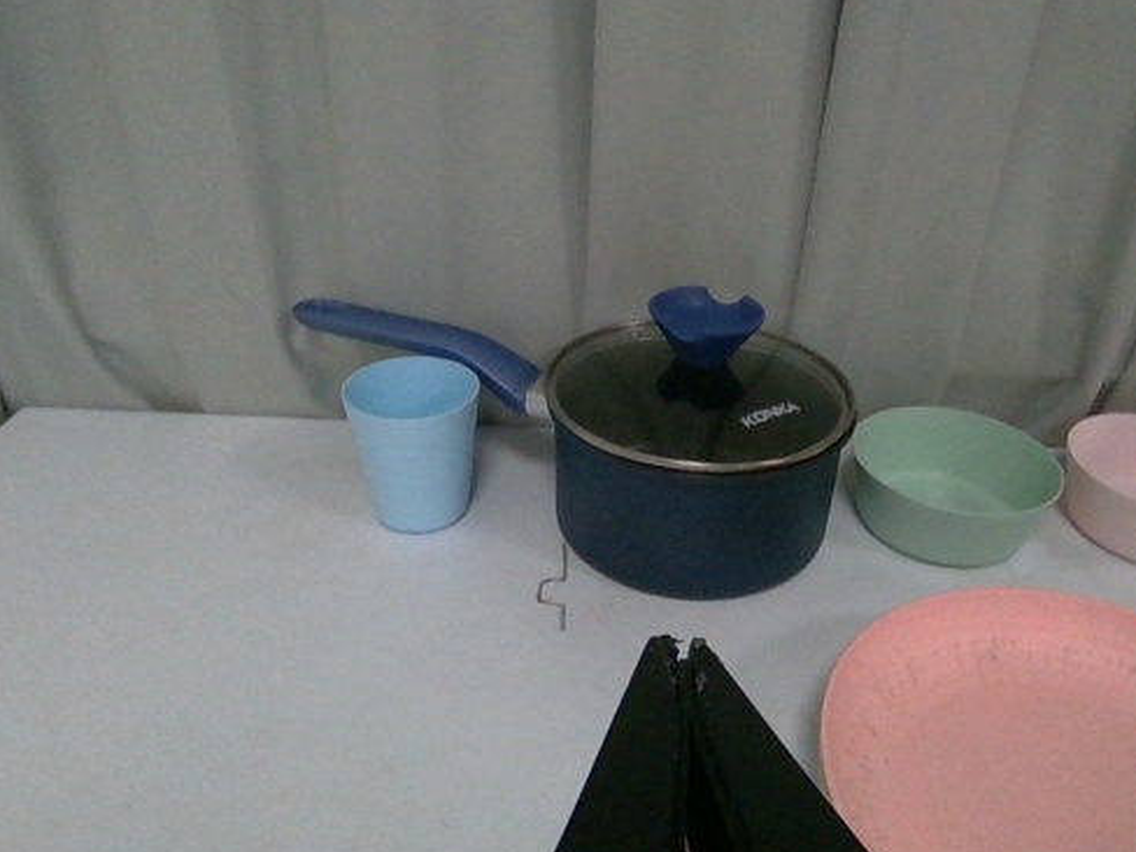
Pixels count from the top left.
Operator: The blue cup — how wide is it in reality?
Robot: 6 cm
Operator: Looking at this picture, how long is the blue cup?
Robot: 10 cm
